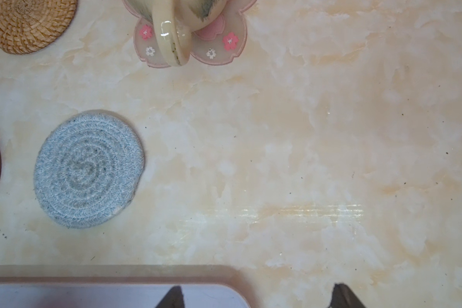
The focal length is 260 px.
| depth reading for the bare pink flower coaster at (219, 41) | 27cm. |
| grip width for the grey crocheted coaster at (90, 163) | 11cm. |
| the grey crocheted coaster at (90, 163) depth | 25cm. |
